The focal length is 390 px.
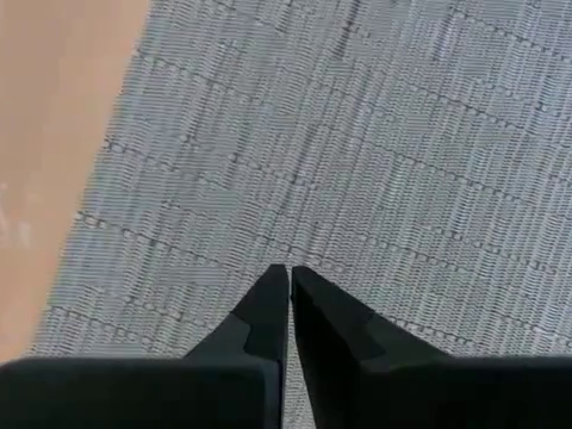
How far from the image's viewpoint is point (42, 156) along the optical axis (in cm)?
12.0

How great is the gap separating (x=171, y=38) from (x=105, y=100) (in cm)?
3.0

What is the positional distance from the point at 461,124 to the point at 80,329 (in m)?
0.154

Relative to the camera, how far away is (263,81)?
5.27 inches

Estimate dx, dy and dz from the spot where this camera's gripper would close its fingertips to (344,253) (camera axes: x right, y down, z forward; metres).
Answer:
(0.019, -0.006, 0.031)

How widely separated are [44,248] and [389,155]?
123 mm

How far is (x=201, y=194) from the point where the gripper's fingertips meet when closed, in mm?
46

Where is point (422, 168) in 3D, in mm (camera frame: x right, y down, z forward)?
(50, -17, 146)

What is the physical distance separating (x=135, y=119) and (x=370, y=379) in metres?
0.109

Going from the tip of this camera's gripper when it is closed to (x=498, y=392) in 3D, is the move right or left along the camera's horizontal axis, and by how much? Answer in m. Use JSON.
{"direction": "right", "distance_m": 0.017}

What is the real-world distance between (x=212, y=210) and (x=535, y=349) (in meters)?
0.137

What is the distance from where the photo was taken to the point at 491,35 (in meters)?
0.150

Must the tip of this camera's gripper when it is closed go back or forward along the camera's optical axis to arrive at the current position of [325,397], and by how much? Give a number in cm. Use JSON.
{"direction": "back", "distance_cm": 3.6}

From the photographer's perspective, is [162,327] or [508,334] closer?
[162,327]

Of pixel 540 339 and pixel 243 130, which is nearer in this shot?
pixel 243 130

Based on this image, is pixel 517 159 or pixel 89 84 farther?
pixel 517 159

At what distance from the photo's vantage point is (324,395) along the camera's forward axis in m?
0.075

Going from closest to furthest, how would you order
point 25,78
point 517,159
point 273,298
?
1. point 273,298
2. point 25,78
3. point 517,159

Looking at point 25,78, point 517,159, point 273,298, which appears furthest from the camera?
point 517,159

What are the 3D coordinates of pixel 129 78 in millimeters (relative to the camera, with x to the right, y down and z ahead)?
(-52, -45, 125)

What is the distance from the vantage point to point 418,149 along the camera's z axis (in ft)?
0.477

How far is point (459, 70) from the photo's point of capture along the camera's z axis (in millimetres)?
148

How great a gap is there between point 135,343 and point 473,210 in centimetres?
13.2

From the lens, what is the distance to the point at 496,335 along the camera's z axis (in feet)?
0.503

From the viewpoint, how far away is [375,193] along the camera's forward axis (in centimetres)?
14.3

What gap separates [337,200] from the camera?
14.0 centimetres

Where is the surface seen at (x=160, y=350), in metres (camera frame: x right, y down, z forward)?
(-0.043, 0.047, 0.129)
